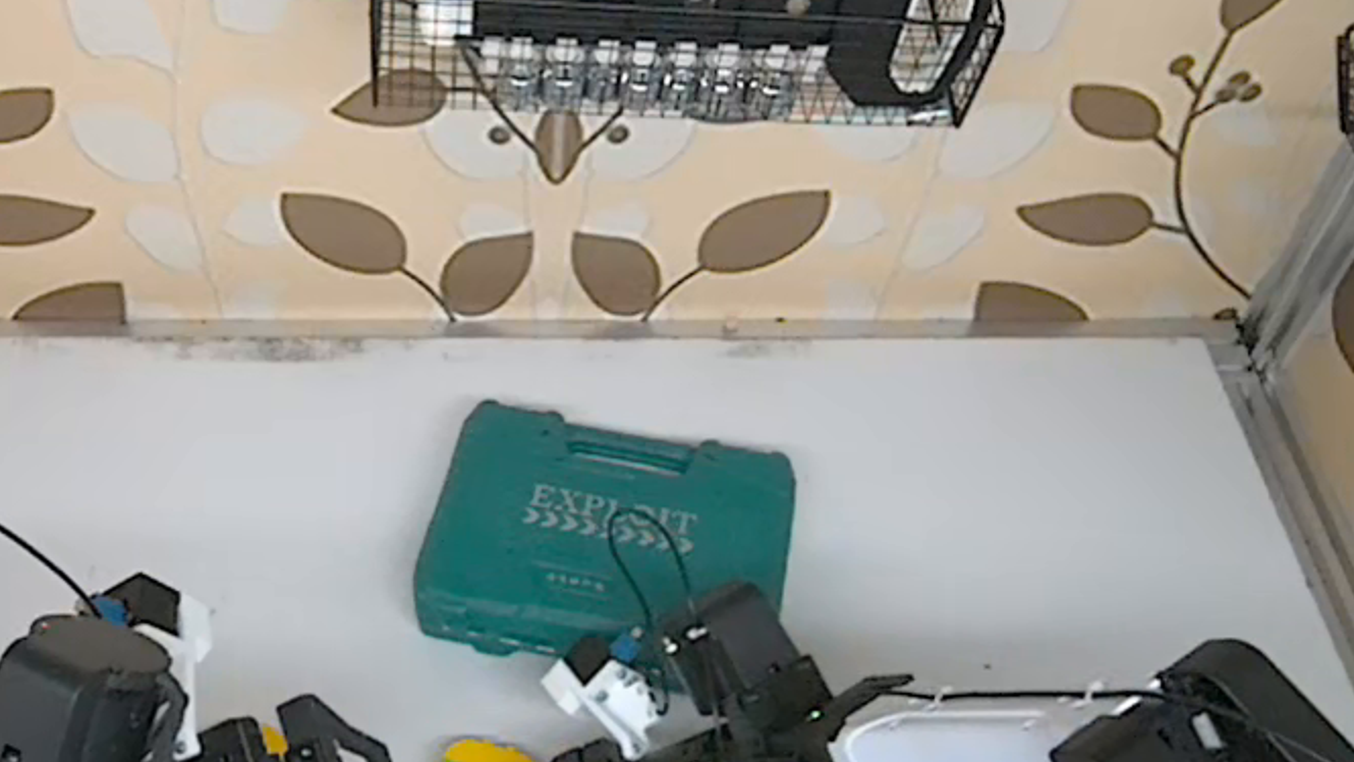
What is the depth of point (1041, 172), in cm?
113.3
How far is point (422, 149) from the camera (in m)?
1.129
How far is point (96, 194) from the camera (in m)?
1.162
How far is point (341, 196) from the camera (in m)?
1.162
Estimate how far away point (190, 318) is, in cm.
125.1
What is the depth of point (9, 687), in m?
0.557
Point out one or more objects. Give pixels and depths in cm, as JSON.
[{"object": "black socket set rail", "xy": [898, 3], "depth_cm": 85.0}]
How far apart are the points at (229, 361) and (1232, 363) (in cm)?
82.9
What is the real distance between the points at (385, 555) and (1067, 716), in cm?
55.7
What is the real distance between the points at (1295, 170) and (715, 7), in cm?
56.2
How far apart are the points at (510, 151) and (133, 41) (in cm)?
28.4
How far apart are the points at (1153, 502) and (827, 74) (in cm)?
46.5
